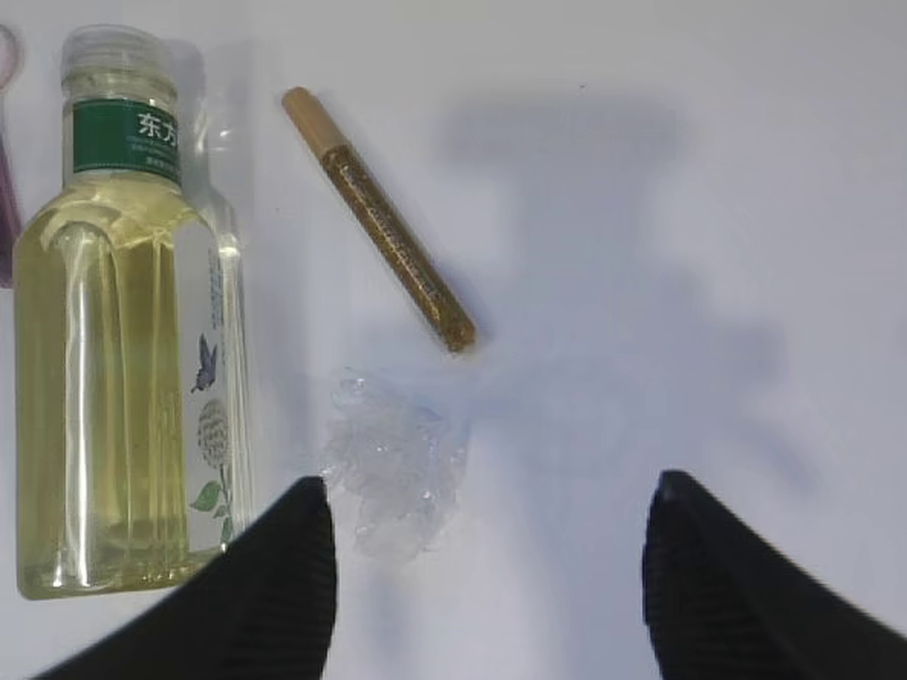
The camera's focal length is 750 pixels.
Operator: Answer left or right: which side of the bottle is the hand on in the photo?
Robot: Right.
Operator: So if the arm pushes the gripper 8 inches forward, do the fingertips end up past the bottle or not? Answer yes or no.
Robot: Yes.
